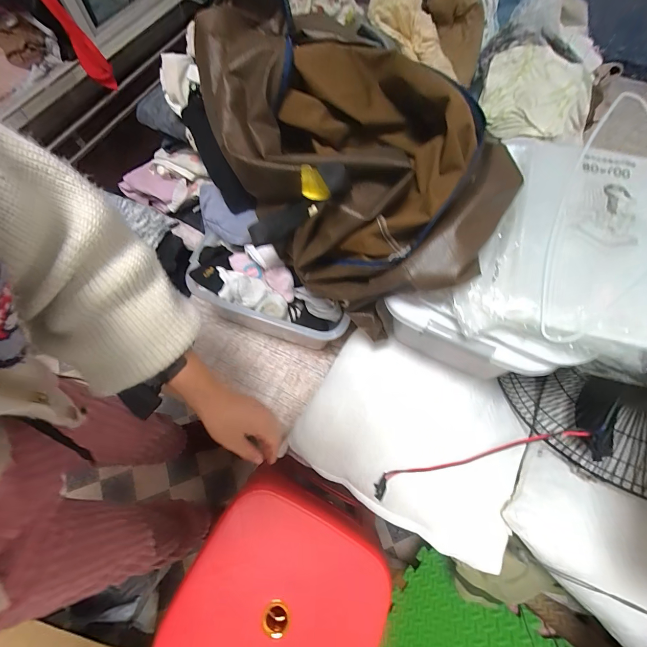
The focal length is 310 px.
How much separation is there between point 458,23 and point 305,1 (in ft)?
1.221

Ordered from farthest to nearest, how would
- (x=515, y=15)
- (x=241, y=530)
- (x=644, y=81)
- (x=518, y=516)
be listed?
1. (x=644, y=81)
2. (x=515, y=15)
3. (x=241, y=530)
4. (x=518, y=516)

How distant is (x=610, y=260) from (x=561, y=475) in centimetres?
33.1

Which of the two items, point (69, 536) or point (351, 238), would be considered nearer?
point (351, 238)

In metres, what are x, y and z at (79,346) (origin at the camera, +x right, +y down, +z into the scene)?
(-0.248, 0.023, 0.317)

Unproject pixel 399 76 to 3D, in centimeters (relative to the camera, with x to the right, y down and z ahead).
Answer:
(10.3, -33.5, 42.3)

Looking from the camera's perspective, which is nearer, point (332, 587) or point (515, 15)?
point (332, 587)

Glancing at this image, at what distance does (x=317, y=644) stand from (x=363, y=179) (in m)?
0.670

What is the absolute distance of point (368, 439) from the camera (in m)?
0.529

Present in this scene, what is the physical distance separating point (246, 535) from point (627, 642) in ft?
1.782

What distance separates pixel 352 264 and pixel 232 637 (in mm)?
582

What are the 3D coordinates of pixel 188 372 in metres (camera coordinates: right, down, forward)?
(-0.160, 0.058, 0.369)

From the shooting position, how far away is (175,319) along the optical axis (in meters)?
0.349

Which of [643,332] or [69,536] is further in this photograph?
[69,536]

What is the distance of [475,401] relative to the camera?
1.775 ft

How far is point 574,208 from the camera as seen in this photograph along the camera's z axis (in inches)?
15.05

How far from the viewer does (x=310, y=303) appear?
0.576m

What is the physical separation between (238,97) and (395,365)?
1.577 ft

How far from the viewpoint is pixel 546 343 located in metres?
0.381

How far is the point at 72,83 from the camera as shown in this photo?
1.076m

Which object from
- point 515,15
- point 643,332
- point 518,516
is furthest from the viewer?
point 515,15

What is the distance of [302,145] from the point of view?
18.51 inches

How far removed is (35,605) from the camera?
418 mm
